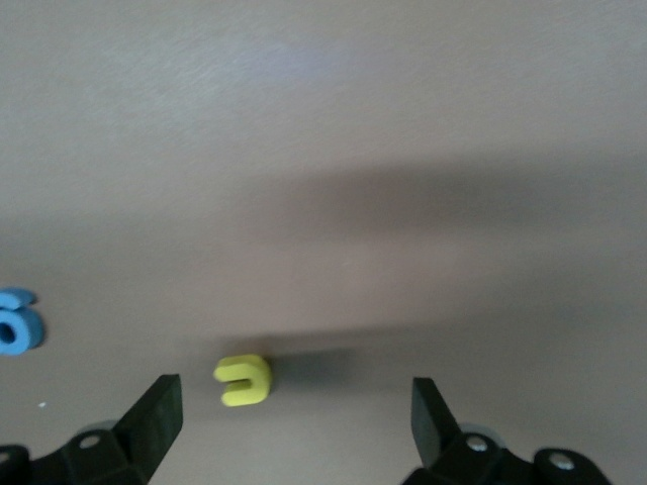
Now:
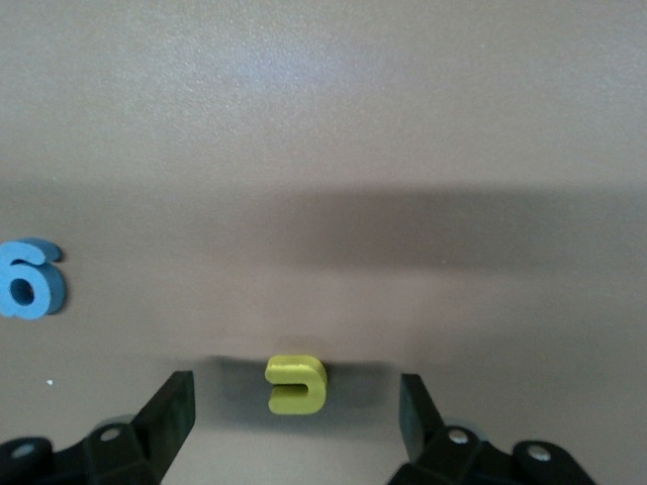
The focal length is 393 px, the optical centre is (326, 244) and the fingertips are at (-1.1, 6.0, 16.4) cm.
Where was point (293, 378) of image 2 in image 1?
[238, 375]
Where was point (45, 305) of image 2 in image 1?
[26, 341]
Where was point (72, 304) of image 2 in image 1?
[50, 336]
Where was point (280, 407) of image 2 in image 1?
[233, 400]
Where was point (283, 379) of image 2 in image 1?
[231, 377]
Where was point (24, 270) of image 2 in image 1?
[4, 315]
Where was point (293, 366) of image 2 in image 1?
[237, 365]
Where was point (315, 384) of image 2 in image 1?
[257, 378]
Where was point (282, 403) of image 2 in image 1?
[234, 396]
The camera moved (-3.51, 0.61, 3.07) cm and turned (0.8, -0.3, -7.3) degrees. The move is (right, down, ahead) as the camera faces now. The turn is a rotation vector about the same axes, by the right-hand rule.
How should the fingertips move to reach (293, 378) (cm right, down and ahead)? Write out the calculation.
In image 1: (238, 375)
Lens distortion: small
With the camera's turn undone = (238, 375) rotated by (-0.8, 0.3, 7.3) degrees = (223, 369)
Shift in x = 223 - 293 = -70 px
Pixels from centre = 223 - 326 = -103 px
Depth = (focal length · move right - pixels from centre · move ahead) / shift = (393 · (-3.51) - (-103) · 3.07) / (-70) = (-1379.43 - (-316.21)) / (-70) = -1063.22 / (-70) = 15.2 cm
Right of the camera = (x - centre x) · depth / focal length = (293 - 326) · 15.2 / 393 = -1.3 cm
Down from the camera = (y - centre y) · depth / focal length = (378 - 244) · 15.2 / 393 = 5.2 cm
From the fingertips = (right, down, depth) - fingertips = (-1.3, 5.2, 15.2) - (-1.1, 6.0, 16.4) = (-0.2, -0.8, -1.2) cm
Would the fingertips close on that exact spot? yes
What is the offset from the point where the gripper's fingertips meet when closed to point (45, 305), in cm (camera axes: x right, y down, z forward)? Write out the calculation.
In image 1: (26, 341)
Lens distortion: small
With the camera's turn undone = (26, 341) rotated by (-0.8, 0.3, 7.3) degrees = (18, 308)
Shift in x = 18 - 45 = -27 px
Pixels from centre = 18 - 326 = -308 px
Depth = (focal length · move right - pixels from centre · move ahead) / shift = (393 · (-3.51) - (-308) · 3.07) / (-27) = (-1379.43 - (-945.56)) / (-27) = -433.87 / (-27) = 16.1 cm
Right of the camera = (x - centre x) · depth / focal length = (45 - 326) · 16.1 / 393 = -11.5 cm
Down from the camera = (y - centre y) · depth / focal length = (305 - 244) · 16.1 / 393 = 2.5 cm
From the fingertips = (right, down, depth) - fingertips = (-11.5, 2.5, 16.1) - (-1.1, 6.0, 16.4) = (-10.4, -3.5, -0.3) cm
Would the fingertips close on that exact spot? no
